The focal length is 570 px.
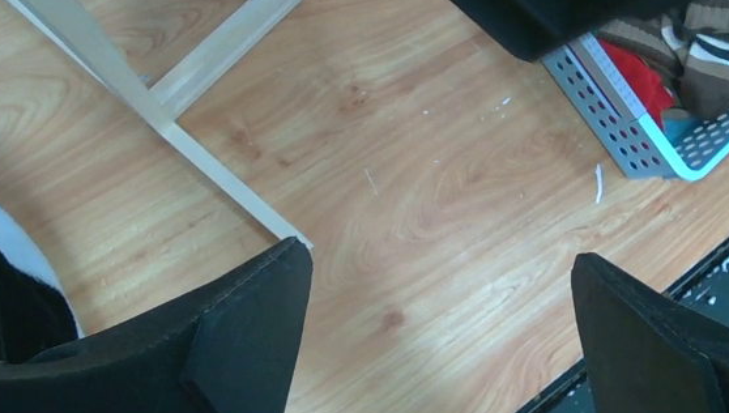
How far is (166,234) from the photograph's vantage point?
40.7cm

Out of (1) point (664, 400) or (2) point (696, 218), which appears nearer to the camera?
(1) point (664, 400)

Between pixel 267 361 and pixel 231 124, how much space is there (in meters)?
0.32

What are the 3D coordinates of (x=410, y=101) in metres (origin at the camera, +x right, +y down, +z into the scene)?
(0.037, -0.083, 0.441)

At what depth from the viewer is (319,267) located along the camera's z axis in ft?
1.38

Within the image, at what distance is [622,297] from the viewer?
0.337 ft

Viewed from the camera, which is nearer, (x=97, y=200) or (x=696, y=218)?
(x=97, y=200)

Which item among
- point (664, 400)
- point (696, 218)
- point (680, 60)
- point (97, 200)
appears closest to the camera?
point (664, 400)

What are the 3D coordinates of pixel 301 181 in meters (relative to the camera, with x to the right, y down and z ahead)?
(-0.045, -0.019, 0.424)

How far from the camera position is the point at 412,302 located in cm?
42.8

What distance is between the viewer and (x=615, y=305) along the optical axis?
10.6 cm

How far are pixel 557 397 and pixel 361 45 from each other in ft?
1.05

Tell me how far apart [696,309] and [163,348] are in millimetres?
504

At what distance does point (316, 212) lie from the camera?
424 millimetres

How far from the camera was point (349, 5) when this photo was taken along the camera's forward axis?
0.44m

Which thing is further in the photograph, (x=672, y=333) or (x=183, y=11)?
(x=183, y=11)

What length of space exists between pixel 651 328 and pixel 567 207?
387mm

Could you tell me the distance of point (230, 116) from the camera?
1.379ft

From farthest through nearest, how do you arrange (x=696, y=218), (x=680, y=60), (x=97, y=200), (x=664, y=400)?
(x=696, y=218) → (x=680, y=60) → (x=97, y=200) → (x=664, y=400)

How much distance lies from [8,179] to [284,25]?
0.21m

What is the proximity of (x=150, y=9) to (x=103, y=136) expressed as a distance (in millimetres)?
96

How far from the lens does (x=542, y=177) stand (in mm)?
453

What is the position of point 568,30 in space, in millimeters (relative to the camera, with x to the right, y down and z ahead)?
(63, -55, 167)
